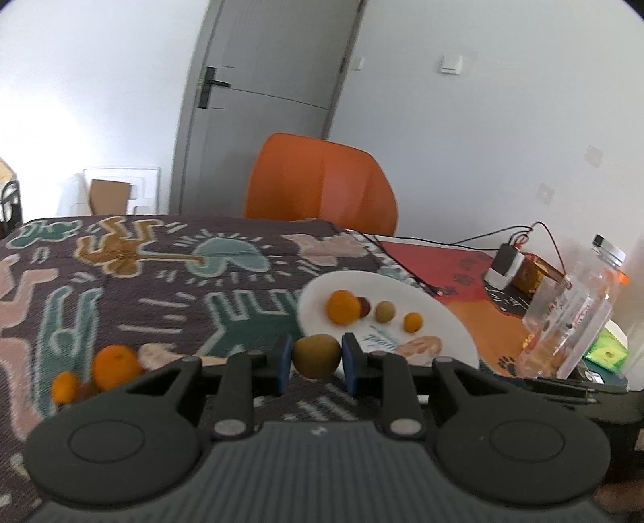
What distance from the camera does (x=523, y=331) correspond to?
0.453m

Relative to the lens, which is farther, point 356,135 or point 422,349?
point 356,135

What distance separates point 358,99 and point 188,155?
97.6 cm

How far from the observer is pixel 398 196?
48.78 inches

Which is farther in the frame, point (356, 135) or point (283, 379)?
point (356, 135)

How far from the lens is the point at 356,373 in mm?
99

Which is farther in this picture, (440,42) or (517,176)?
(440,42)

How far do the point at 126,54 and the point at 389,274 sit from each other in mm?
1636

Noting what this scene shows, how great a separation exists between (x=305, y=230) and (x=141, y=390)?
1.627 ft

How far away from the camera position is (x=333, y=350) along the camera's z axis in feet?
0.440

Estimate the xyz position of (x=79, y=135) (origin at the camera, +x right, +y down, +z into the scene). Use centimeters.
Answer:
(-127.0, -70.9, 108.5)

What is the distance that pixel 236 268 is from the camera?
1.248 feet

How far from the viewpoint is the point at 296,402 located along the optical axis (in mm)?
230

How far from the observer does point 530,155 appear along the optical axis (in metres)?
0.693

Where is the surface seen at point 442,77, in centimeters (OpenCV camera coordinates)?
(50.1, -76.6, 94.4)

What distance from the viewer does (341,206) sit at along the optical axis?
88.0 centimetres

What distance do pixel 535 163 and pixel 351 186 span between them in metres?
0.589

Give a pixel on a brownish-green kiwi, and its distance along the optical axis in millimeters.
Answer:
(316, 356), 132 millimeters
